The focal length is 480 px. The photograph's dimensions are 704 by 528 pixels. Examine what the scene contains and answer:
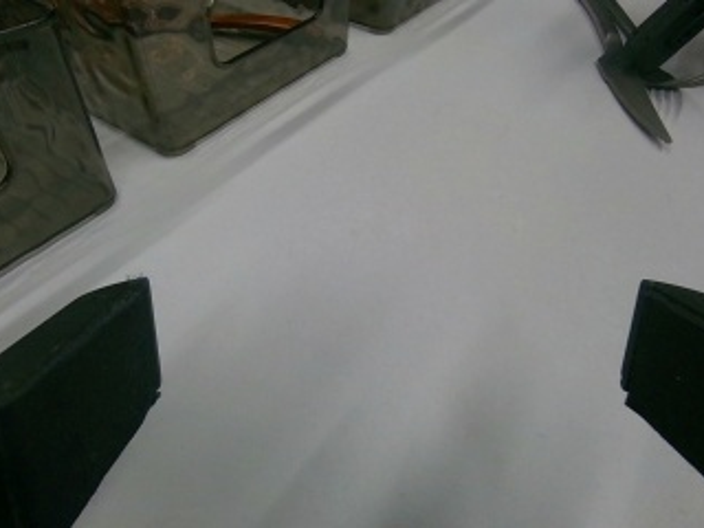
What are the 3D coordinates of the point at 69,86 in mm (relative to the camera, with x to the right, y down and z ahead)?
(-100, -63, 167)

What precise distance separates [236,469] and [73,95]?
0.463 feet

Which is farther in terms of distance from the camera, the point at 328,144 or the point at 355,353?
the point at 328,144

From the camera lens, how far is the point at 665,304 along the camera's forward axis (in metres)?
0.08

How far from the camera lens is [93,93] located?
0.23 meters

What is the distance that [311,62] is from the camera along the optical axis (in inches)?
11.00

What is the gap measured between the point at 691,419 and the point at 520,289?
0.12 m

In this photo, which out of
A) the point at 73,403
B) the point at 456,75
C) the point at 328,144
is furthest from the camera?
the point at 456,75

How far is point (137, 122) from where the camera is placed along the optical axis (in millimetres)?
223

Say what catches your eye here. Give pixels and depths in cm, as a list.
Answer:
- knife [639, 104]: 27.8 cm

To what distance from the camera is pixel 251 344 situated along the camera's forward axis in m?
0.17

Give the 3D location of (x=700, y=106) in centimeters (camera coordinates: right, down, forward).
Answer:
(21.0, -9.5, 28.8)

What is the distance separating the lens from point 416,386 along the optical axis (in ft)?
0.52

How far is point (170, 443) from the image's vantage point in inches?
5.62

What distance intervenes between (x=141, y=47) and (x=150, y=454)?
15.3cm

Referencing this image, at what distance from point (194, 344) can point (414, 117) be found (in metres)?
0.17

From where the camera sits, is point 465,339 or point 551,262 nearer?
point 465,339

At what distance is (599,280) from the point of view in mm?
193
